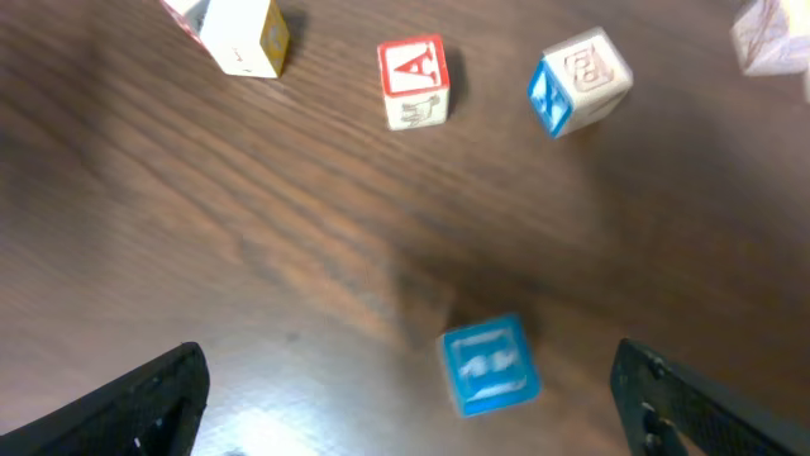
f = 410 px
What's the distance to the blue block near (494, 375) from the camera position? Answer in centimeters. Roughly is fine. Approx. 15 centimeters
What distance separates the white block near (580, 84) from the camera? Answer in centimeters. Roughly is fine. Approx. 18 centimeters
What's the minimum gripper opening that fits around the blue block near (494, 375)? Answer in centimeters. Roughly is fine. Approx. 3 centimeters
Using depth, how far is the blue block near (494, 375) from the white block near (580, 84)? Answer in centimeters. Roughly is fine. Approx. 13 centimeters
